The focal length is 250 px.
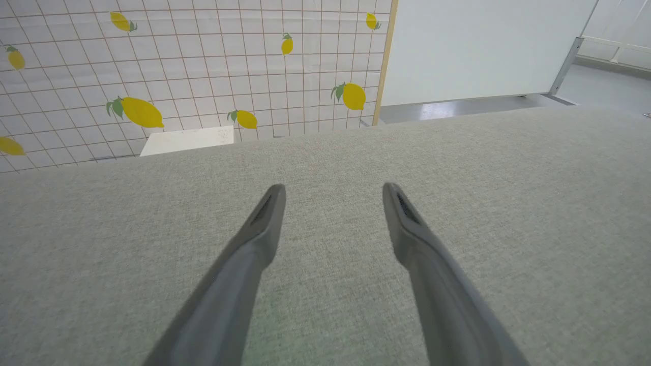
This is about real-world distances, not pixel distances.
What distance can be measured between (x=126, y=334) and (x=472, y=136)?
0.32m

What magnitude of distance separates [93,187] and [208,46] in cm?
51.4

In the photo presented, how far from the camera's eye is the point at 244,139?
74.7cm

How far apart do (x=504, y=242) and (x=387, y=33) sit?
69.2cm

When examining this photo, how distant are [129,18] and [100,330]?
2.116 ft

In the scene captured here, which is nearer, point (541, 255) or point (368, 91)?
point (541, 255)

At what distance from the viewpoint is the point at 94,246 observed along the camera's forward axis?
138 millimetres

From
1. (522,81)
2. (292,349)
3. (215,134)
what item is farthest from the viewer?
(522,81)

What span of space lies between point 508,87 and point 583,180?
4.121 feet

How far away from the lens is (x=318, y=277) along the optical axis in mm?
127

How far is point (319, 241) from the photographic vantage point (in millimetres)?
145

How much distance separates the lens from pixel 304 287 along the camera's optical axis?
0.12m

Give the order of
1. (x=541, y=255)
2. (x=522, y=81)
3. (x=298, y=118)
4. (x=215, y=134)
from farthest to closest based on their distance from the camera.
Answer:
1. (x=522, y=81)
2. (x=298, y=118)
3. (x=215, y=134)
4. (x=541, y=255)

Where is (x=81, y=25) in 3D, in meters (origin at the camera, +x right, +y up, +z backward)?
(-0.501, 0.307, -0.483)

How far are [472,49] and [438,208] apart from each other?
110.6cm

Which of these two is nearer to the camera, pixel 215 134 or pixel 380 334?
pixel 380 334

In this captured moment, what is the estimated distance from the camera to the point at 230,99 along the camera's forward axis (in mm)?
669

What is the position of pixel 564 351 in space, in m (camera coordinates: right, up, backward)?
(0.107, -0.079, -0.101)

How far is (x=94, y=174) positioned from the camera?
0.649ft

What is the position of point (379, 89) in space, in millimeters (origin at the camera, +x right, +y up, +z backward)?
(175, 266, -779)

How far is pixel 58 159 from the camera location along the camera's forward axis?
0.62m

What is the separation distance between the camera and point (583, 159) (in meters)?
0.23

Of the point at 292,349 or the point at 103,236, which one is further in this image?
the point at 103,236
